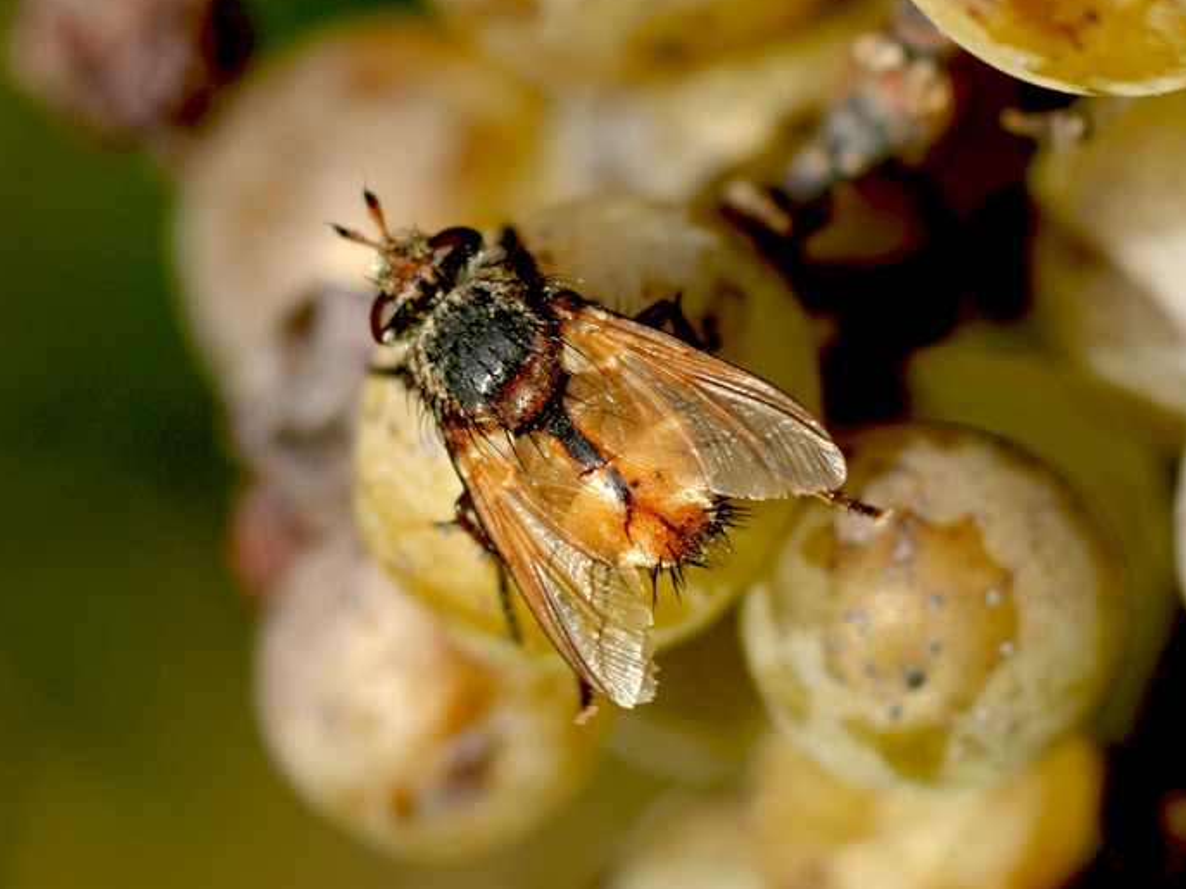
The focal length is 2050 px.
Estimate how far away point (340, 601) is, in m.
0.067
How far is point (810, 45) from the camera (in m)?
0.070
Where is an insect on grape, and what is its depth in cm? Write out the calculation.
Location: (584, 439)
Opposite edges: (366, 195), (698, 558)
Size in the image = sqrt((698 - 366)^2 + (558 - 195)^2) = 492 px
Actual size: about 1.4 cm
Depth = focal length * actual size / size in the image = 2050 * 1.4 / 492 = 5.8 cm
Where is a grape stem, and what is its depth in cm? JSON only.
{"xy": [862, 123], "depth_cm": 5.7}
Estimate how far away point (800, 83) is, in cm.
6.9
